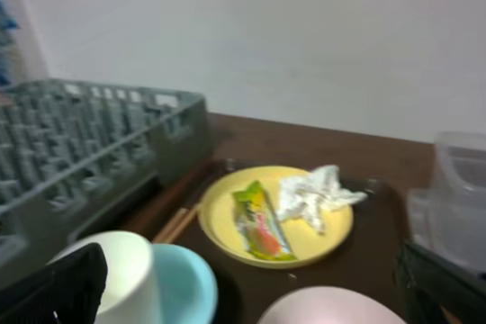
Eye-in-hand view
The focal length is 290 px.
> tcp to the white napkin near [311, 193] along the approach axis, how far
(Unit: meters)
0.253
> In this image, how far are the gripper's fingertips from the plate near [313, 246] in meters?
0.250
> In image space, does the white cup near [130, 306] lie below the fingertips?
yes
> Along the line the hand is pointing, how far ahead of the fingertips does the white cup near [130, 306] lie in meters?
0.059
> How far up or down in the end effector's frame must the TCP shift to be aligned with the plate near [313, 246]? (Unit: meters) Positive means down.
0.150
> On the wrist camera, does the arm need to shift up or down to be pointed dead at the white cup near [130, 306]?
down
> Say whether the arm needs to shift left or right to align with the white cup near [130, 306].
left
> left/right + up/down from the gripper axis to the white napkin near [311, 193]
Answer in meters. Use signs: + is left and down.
-0.085, 0.122
